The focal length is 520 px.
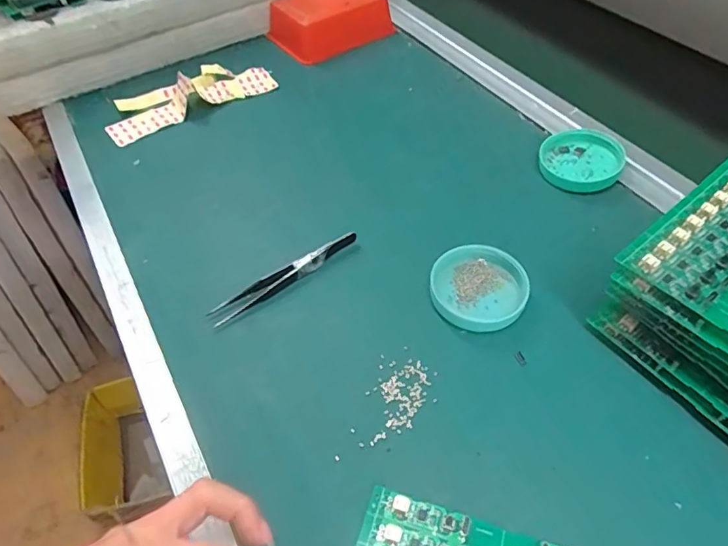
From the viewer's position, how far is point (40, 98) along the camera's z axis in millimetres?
516

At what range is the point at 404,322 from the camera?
1.121 ft

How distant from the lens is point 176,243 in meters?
0.40

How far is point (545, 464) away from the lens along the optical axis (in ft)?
0.94

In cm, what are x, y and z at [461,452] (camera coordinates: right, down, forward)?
(5.4, 10.0, 28.9)

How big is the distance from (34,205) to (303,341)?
767mm

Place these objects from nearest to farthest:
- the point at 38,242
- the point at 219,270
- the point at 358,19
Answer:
the point at 219,270
the point at 358,19
the point at 38,242

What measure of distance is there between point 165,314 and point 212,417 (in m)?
0.09

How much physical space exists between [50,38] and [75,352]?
31.64 inches

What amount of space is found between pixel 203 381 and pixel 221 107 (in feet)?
1.00

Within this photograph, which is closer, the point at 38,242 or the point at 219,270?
the point at 219,270

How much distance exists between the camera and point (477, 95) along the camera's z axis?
1.646ft

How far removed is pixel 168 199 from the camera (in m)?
0.44

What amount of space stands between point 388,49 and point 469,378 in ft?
1.33

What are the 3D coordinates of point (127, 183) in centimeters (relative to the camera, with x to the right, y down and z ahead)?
(-20.6, -7.8, 45.6)

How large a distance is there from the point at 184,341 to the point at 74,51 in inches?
13.90

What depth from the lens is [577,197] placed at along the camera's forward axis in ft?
1.34

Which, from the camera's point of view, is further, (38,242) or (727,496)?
(38,242)

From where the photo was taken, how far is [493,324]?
337mm

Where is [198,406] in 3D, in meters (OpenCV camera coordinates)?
(-0.097, 0.079, 0.313)

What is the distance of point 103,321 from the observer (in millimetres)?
1110

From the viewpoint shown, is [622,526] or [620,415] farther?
[620,415]

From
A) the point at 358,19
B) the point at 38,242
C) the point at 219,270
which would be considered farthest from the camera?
the point at 38,242
